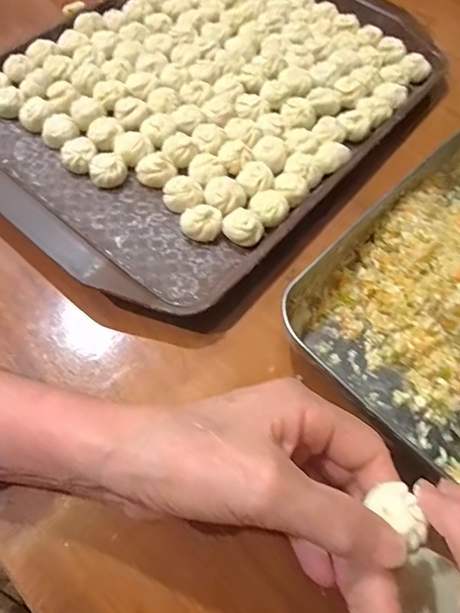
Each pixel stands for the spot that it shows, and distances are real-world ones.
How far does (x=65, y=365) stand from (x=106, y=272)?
0.07m

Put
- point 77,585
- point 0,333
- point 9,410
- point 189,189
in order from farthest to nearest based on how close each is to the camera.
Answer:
1. point 189,189
2. point 0,333
3. point 77,585
4. point 9,410

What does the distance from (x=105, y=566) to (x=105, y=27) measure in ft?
1.44

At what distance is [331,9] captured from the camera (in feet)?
1.51

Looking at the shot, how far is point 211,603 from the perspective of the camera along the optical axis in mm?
251

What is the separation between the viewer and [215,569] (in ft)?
0.84

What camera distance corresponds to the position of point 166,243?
331 mm

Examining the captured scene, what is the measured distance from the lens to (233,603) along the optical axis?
25.2cm

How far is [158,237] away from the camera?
0.33 meters

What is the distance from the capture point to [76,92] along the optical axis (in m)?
0.38

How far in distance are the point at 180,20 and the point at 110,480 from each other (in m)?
0.43

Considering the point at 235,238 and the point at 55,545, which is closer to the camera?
the point at 55,545

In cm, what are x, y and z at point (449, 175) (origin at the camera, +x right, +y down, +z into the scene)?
(18.0, -10.8, 38.3)

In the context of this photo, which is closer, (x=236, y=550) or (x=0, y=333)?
(x=236, y=550)

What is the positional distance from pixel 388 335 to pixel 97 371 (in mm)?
193

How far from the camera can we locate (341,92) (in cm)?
40.4

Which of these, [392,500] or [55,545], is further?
[55,545]

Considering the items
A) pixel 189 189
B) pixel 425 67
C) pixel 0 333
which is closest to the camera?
pixel 0 333

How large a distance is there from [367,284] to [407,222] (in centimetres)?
5.1

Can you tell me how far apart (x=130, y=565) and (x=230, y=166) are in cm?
27.2

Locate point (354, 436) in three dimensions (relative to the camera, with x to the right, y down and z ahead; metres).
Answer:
(0.056, 0.059, 0.216)

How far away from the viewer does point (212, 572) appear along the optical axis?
25.6 centimetres

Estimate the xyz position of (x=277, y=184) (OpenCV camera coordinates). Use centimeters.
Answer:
(3.6, -9.4, 35.1)
